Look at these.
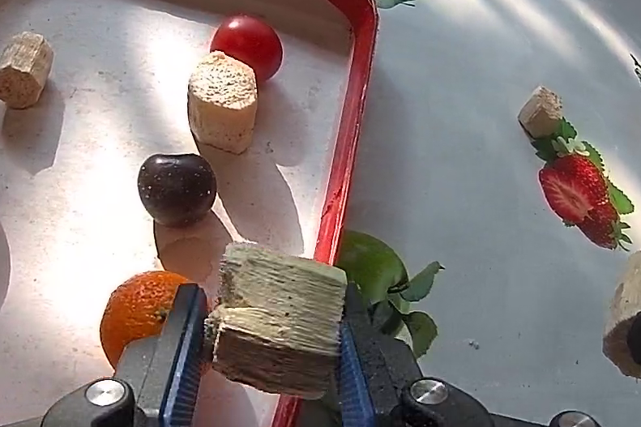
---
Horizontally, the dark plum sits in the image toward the left.
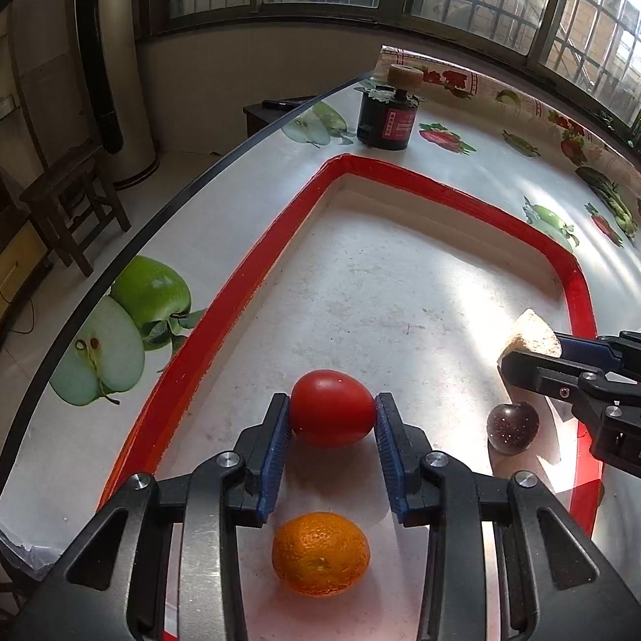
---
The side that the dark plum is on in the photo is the right.
